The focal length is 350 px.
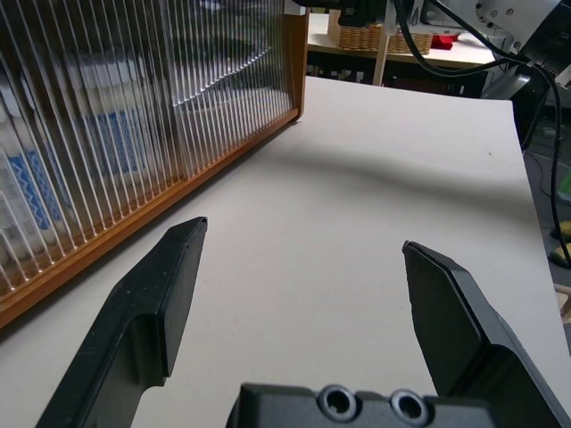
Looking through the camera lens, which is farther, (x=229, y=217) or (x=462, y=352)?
(x=229, y=217)

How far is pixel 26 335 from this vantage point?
204 millimetres

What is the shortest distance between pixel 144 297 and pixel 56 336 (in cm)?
18.0

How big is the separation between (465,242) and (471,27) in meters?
0.19

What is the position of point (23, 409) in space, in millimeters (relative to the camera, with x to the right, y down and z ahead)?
(-128, 96, 170)

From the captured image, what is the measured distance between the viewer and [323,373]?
190 millimetres

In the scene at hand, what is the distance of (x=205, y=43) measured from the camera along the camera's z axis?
28.4 centimetres

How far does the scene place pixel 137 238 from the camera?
0.28 m

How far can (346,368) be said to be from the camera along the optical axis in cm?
19.3

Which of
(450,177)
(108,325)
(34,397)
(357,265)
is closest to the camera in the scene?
(108,325)

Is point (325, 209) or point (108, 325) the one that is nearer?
point (108, 325)

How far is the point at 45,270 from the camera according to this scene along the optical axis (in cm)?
21.8

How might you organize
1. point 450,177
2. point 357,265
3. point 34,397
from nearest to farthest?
point 34,397 → point 357,265 → point 450,177

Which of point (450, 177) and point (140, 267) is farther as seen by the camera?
point (450, 177)

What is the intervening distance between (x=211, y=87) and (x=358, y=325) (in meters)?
0.23

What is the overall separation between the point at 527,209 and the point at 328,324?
24.3 centimetres

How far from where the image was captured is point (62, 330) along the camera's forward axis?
0.681ft

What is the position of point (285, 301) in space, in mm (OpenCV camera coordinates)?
(0, 57, 232)

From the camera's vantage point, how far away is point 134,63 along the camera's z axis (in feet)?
0.76

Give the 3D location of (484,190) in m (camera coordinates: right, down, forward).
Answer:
(0.203, -0.026, 0.355)

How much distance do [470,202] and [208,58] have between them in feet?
0.90

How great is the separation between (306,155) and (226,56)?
0.475 ft

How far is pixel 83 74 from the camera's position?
0.20 m
